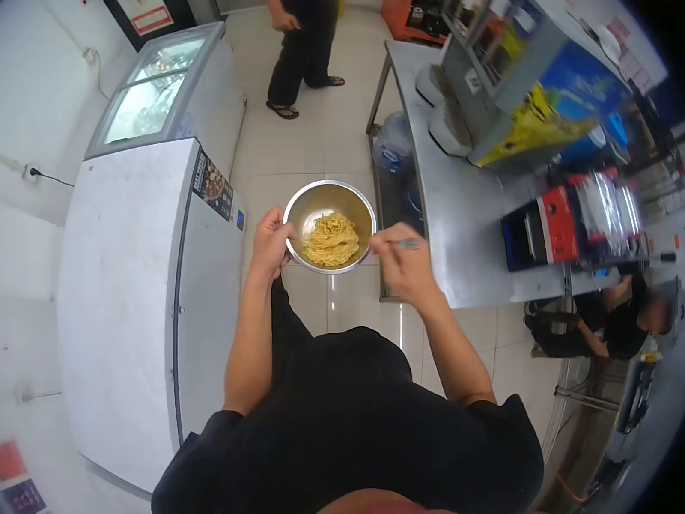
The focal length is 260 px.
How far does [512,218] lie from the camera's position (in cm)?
82.9

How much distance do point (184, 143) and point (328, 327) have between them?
4.183 feet

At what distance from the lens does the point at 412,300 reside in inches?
14.72

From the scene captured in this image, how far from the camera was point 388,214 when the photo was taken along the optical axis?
1.56m

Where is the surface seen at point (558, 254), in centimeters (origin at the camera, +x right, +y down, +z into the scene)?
(64.0, -1.0, 57.9)

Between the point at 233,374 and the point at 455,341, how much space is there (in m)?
0.38

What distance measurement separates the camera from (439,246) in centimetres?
81.5

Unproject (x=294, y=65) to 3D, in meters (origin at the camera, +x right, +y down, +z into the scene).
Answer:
(-0.292, -1.379, 1.503)

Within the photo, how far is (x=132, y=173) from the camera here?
71.0 cm

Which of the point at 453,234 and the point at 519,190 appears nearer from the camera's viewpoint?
the point at 453,234

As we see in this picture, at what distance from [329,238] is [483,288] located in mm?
609

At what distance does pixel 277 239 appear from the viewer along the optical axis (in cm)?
44.3

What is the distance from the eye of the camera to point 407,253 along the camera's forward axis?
1.179 ft

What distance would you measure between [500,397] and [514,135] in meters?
2.23

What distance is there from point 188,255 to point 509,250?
116.9 centimetres

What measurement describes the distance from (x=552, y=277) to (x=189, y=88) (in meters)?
1.82

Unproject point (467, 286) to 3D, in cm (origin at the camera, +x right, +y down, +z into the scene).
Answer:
(42.1, 9.7, 81.1)

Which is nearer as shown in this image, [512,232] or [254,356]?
[254,356]

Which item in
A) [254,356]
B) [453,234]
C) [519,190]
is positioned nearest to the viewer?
[254,356]

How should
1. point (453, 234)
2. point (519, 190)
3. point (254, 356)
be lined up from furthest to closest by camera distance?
point (519, 190) > point (453, 234) > point (254, 356)

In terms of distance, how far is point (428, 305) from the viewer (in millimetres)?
376

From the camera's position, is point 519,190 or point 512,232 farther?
point 519,190

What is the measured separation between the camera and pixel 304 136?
1804 mm
